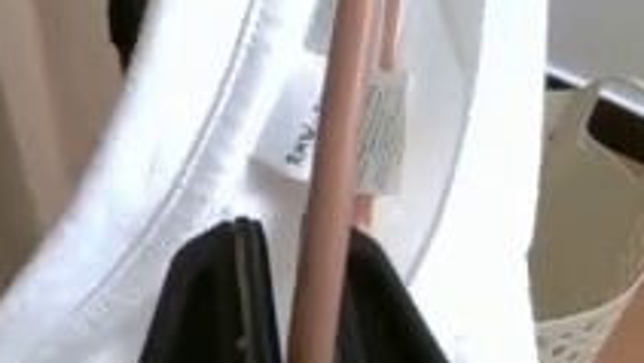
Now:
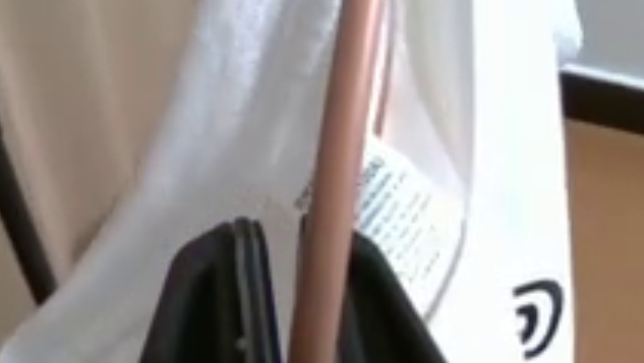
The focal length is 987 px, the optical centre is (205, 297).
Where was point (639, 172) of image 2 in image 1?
out of view
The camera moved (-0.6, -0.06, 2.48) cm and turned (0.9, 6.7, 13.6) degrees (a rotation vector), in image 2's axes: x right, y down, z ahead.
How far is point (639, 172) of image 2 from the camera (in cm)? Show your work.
Same point in image 1: out of view, so can't triangulate
Estimated depth ≈ 153.4 cm
